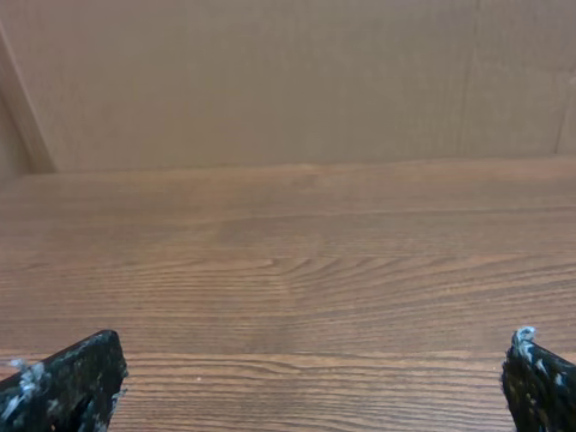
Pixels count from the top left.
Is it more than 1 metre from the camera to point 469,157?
No
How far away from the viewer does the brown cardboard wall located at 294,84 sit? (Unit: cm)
57.2 centimetres
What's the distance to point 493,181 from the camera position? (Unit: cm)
50.7 centimetres
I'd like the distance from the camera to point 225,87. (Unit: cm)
58.8 centimetres
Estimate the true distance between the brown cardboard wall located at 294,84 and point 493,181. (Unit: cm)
31.2 centimetres
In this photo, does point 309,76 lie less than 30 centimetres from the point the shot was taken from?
No
